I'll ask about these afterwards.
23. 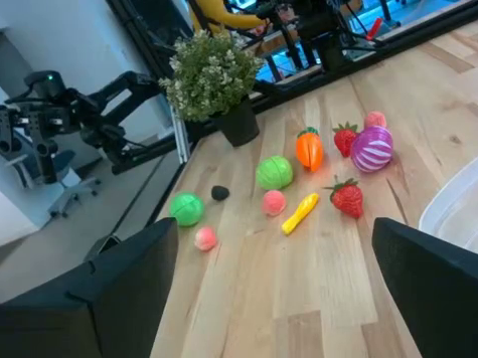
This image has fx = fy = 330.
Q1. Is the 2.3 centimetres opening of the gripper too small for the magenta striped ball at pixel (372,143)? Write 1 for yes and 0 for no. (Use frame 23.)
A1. 1

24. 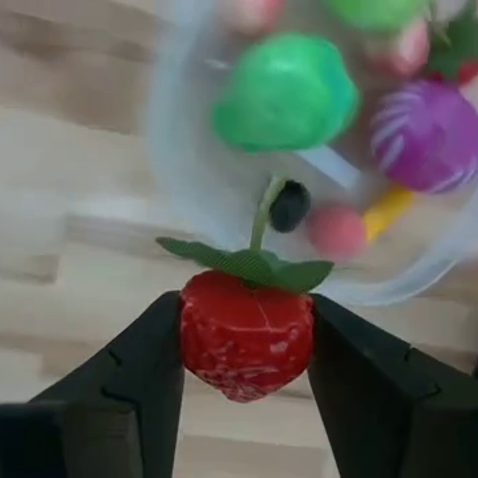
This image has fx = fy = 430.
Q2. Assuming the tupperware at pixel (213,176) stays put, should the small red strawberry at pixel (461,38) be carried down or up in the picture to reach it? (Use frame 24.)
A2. Down

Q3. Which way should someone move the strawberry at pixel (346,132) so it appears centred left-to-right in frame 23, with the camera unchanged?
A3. Left

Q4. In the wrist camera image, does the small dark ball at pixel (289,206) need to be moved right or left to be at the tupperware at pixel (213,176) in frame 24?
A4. Left

